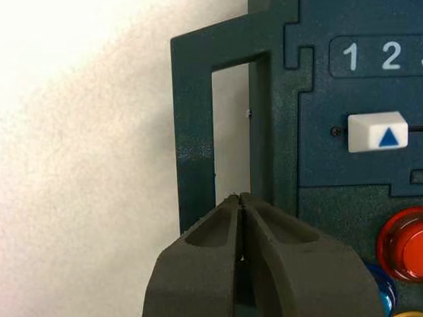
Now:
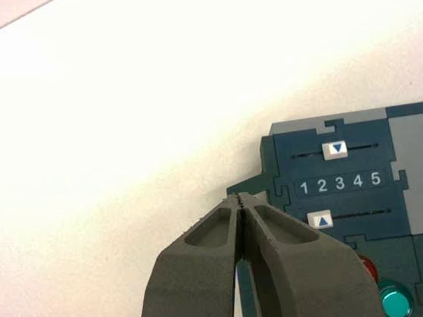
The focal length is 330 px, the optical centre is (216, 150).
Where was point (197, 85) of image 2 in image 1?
out of view
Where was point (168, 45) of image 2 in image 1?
out of view
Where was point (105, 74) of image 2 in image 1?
out of view
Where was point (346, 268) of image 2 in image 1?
on the gripper
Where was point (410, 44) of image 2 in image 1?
out of view
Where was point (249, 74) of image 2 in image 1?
out of view
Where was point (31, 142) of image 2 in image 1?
out of view
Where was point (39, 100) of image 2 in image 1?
out of view
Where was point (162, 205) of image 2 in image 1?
out of view
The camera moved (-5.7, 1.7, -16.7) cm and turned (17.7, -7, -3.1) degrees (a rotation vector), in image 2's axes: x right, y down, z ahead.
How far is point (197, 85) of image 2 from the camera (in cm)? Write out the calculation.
Same point in image 1: out of view, so can't triangulate
Estimated depth ≈ 39.8 cm
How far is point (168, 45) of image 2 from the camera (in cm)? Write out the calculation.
Same point in image 1: out of view, so can't triangulate
Estimated depth ≈ 40.9 cm
